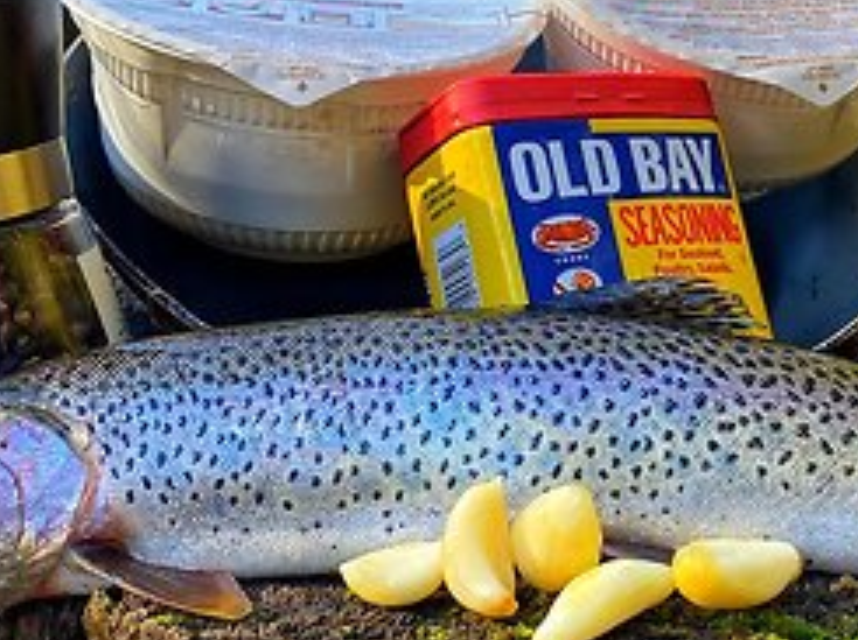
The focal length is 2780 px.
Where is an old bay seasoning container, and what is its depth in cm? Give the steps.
Pixel: (572, 190)
Endpoints: (407, 180), (737, 201)
Span in the image = sqrt((737 - 407)^2 + (201 - 180)^2) = 331 px
Physical span ≈ 9.3 cm
Depth = focal length * physical span / span in the image = 2780 * 9.3 / 331 = 78.1 cm
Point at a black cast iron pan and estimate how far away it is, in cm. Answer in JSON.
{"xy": [232, 288], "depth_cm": 84.2}
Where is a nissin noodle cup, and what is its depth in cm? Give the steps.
Pixel: (281, 61)
Endpoints: (96, 71), (534, 36)
Span in the image = sqrt((534 - 96)^2 + (71 - 36)^2) = 439 px
Physical span ≈ 12.7 cm
Depth = focal length * physical span / span in the image = 2780 * 12.7 / 439 = 80.4 cm
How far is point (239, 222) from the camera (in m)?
0.813
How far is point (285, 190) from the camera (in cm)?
80.1
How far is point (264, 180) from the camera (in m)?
0.797
